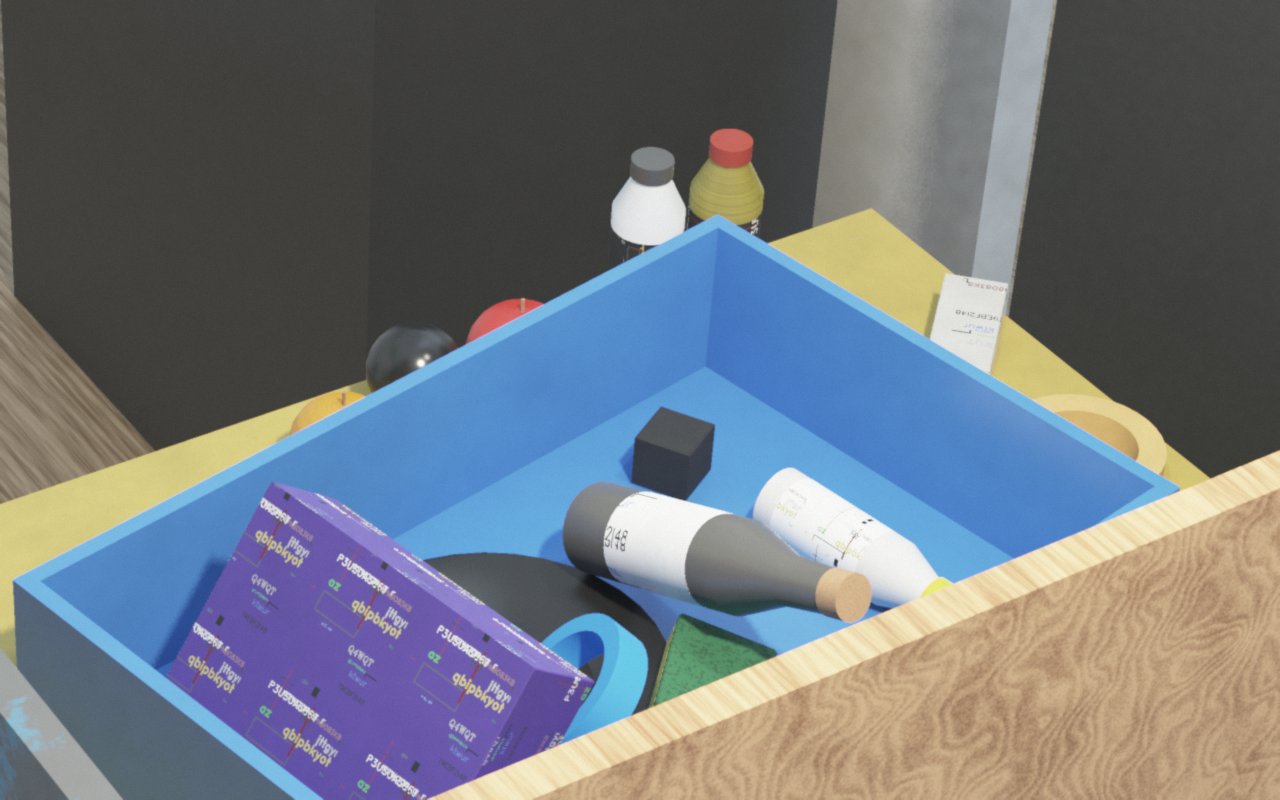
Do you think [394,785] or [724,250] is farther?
[724,250]

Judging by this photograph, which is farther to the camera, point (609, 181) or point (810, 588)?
point (609, 181)

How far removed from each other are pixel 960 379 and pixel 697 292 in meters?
0.222

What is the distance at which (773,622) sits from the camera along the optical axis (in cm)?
232.1

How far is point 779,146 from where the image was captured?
3.557m

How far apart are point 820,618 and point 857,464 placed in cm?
16.8

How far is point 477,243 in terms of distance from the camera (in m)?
3.385

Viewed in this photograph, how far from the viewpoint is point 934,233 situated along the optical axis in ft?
11.967

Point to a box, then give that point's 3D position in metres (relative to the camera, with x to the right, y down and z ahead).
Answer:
(367, 661), at (-0.155, 0.149, 2.068)

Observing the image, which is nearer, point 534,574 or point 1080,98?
point 534,574

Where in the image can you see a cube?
(673,453)

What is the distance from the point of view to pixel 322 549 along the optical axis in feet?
6.886

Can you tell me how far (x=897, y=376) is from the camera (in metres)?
2.401

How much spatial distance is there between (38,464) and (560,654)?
175.9 cm

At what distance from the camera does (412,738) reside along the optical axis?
204.2 centimetres

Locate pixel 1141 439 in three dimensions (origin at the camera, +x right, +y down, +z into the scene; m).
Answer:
(0.341, 0.027, 2.470)

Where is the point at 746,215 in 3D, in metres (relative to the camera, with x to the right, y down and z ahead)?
(0.075, -0.129, 2.548)

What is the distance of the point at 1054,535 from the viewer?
2353 millimetres

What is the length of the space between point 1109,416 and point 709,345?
280 millimetres
